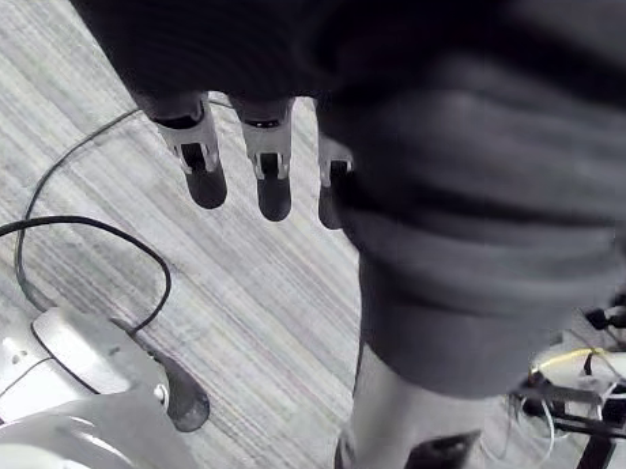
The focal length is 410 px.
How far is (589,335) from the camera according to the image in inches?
32.64

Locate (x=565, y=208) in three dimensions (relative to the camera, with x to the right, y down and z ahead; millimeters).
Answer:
(37, -4, 60)

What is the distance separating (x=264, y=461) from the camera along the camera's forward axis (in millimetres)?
574

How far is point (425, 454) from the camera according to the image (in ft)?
0.319

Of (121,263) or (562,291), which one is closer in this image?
(562,291)

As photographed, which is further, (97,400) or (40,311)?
(40,311)

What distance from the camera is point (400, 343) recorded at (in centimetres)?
8.5

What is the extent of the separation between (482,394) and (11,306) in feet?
1.875

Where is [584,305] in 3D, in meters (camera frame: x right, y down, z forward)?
(0.049, 0.013, 0.072)

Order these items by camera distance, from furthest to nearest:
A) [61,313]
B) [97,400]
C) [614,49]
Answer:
[61,313] > [97,400] > [614,49]

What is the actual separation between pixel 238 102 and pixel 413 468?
100 mm

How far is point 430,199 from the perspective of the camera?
0.213 ft

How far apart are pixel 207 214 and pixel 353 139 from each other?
0.562 m

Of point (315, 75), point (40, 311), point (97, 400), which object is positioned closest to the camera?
point (315, 75)

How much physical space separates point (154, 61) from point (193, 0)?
0.80 inches

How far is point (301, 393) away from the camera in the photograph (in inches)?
24.17

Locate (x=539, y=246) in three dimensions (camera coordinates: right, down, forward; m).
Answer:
(0.036, 0.002, 0.064)

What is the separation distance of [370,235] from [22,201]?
56.8 centimetres

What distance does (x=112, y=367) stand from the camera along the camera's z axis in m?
0.273

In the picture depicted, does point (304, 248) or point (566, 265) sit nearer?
point (566, 265)

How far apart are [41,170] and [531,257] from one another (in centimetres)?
59.2

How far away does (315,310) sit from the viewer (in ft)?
2.115

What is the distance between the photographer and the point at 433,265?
72 millimetres
